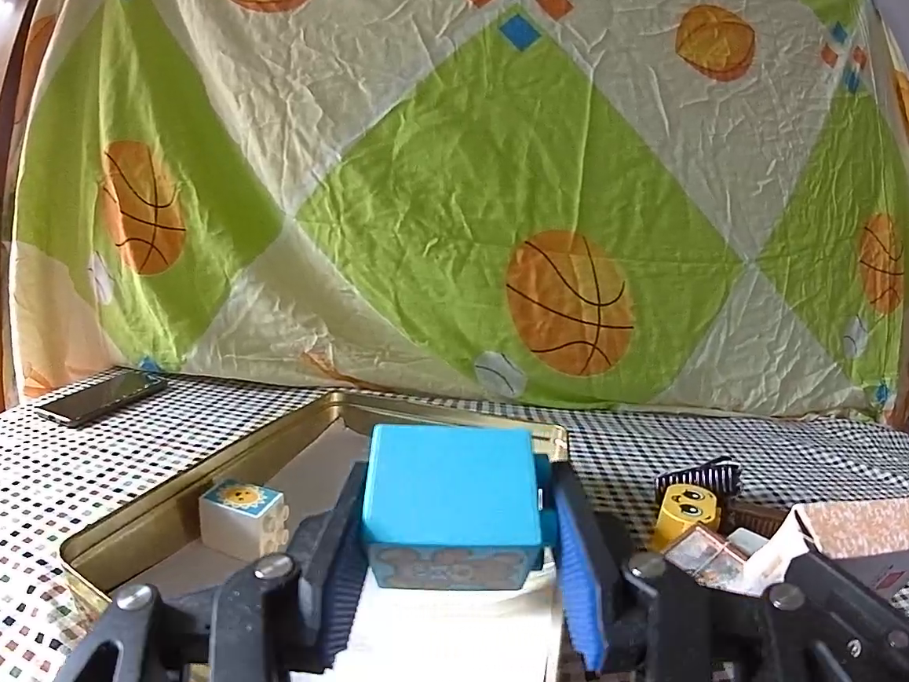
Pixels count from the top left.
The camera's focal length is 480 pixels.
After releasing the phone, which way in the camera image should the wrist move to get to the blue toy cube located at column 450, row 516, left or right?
Right

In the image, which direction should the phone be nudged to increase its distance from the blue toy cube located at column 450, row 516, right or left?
Left

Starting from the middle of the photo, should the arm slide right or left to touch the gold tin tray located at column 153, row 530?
Left

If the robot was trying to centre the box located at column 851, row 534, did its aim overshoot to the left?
Yes

